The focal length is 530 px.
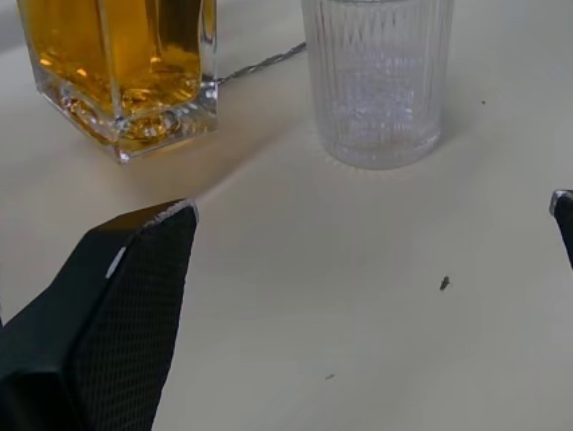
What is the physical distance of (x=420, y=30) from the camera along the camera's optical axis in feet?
0.68

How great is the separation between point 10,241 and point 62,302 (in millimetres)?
219

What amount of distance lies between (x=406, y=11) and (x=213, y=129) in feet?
0.44

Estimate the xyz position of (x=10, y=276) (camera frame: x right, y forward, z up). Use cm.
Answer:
(-12.2, 24.5, -2.7)

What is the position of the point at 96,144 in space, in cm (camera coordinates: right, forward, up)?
(-10.4, 29.8, 3.9)

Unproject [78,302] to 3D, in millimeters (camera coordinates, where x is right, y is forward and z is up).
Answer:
(-24, 66, -10)

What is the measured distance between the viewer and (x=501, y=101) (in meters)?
0.29

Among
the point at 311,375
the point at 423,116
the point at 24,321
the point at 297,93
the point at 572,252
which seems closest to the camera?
the point at 24,321

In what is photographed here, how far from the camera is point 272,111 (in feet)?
0.99

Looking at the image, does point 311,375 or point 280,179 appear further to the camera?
point 280,179

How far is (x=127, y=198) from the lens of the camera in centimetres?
27.0

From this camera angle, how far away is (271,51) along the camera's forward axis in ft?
1.11

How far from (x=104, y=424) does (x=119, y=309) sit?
13 millimetres

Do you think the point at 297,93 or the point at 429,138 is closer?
the point at 429,138

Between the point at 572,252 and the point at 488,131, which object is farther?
the point at 488,131

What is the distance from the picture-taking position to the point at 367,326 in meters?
0.21

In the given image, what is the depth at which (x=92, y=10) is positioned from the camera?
218mm

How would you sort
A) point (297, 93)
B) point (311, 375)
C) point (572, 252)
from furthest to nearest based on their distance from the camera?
point (297, 93)
point (311, 375)
point (572, 252)

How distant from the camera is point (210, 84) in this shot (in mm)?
269

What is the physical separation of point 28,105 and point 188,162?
0.389ft

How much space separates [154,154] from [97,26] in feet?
0.27

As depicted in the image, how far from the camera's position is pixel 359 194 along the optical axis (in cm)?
25.8

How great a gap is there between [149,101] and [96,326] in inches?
8.16
